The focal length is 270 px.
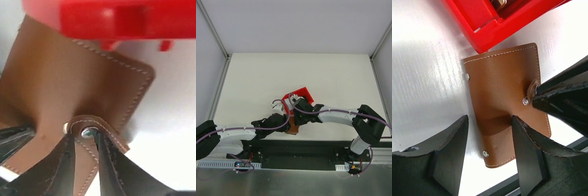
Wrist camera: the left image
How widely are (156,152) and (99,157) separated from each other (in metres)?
0.06

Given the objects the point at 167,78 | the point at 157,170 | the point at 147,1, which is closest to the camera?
the point at 147,1

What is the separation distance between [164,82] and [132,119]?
0.094ft

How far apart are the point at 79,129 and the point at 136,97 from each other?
0.118 feet

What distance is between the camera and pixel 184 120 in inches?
5.93

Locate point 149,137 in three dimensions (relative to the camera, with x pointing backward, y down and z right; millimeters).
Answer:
(-161, 24, 30)

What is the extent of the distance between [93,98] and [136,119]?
3.1 cm

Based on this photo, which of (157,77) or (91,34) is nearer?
(91,34)

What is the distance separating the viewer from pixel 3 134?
0.455 ft

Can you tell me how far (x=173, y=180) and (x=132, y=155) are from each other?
30 mm

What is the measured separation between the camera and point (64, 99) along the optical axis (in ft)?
0.49

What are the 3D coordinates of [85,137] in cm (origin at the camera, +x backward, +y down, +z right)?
(-15.4, 2.3, -0.7)

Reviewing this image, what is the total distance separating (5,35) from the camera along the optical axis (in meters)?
0.16

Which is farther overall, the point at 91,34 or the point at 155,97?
the point at 155,97

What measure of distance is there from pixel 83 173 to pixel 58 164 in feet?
0.24

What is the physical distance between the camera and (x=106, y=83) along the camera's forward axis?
0.458ft

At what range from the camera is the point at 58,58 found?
0.14m

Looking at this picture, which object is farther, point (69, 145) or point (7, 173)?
point (7, 173)

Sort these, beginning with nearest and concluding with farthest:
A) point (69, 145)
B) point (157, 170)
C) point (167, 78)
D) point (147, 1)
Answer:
point (147, 1) < point (69, 145) < point (167, 78) < point (157, 170)

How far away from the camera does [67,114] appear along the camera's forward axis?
15.2 centimetres

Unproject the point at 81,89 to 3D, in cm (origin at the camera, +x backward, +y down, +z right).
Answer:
(-14.4, -0.4, -0.9)

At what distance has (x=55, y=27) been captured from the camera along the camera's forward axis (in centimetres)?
7.4

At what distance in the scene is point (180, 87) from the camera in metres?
0.14
